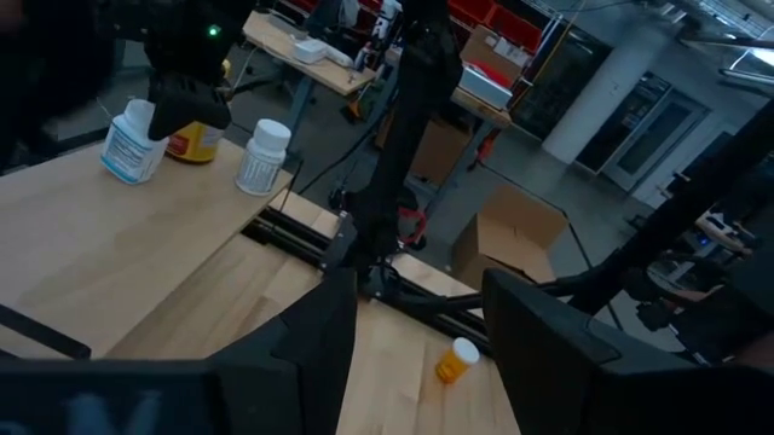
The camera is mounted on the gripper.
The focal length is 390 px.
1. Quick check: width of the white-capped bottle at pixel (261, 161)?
4.8 cm or so.
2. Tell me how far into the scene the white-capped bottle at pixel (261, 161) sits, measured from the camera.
The camera is 50.6 cm from the white-capped bottle at pixel (261, 161).
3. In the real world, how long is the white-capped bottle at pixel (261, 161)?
About 10.0 cm.
